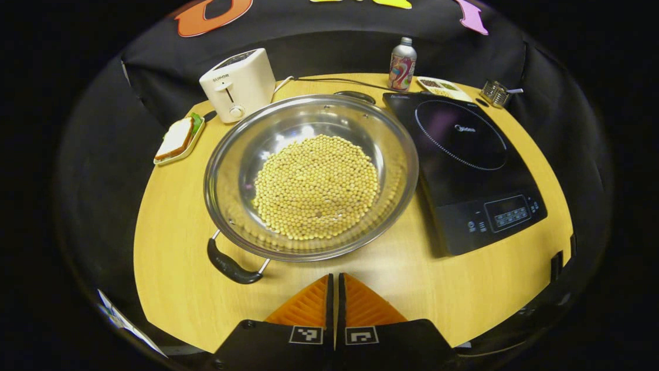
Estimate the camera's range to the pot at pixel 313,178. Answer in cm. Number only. 27.0
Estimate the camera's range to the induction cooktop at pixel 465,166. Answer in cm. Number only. 21.2
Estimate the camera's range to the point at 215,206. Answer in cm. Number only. 18.4
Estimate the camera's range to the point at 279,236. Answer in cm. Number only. 21.1
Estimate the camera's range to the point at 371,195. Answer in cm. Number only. 24.0
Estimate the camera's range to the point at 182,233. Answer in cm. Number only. 22.1
